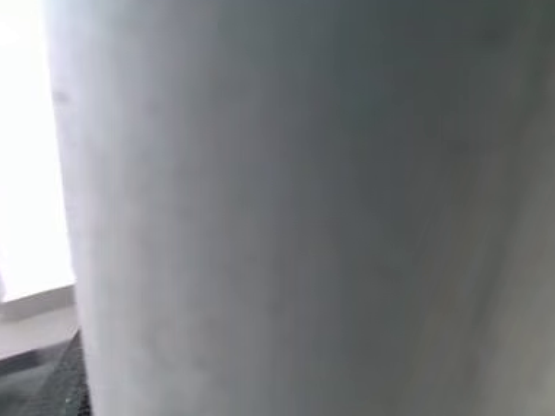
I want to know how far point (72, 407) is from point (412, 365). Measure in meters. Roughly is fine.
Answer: About 0.04 meters apart.
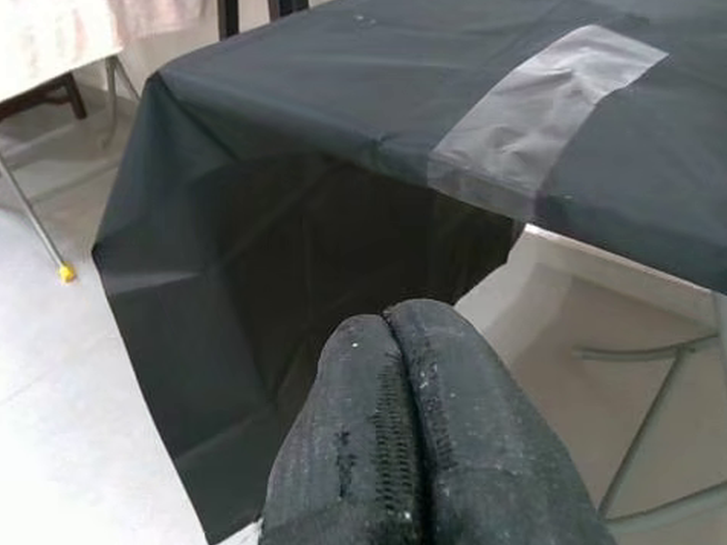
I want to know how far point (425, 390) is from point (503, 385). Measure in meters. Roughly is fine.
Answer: About 0.01 meters apart.
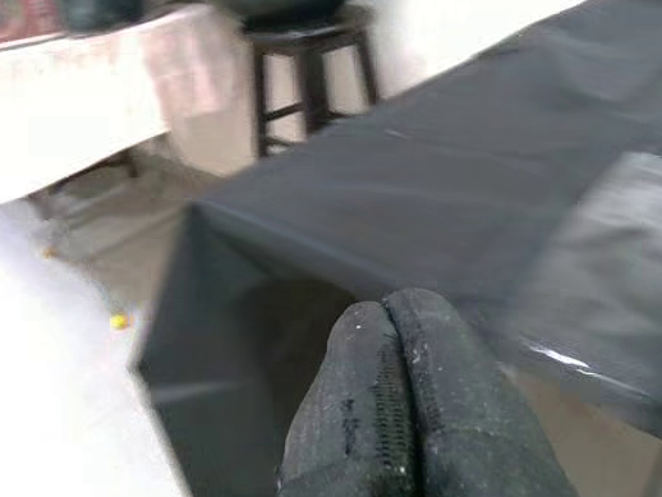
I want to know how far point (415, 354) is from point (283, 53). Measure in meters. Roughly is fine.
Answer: About 0.98 meters apart.
